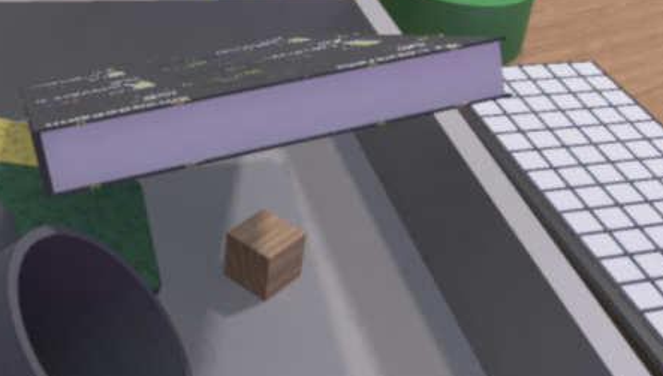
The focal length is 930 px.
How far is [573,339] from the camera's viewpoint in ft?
1.092

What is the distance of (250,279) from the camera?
425 mm

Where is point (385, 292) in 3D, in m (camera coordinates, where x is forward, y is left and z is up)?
(0.440, -0.026, -0.049)

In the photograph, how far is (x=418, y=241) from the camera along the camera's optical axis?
1.531 ft

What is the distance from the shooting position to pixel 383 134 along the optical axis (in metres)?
0.503

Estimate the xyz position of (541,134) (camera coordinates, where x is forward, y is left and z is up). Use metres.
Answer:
(0.549, -0.123, 0.032)

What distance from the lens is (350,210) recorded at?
0.489 metres

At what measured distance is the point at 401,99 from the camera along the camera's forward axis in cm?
29.3

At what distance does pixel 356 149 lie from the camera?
0.538 m

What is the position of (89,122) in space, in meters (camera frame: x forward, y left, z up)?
(0.261, 0.068, 0.018)

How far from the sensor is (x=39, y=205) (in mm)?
355

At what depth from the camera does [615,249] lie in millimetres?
465
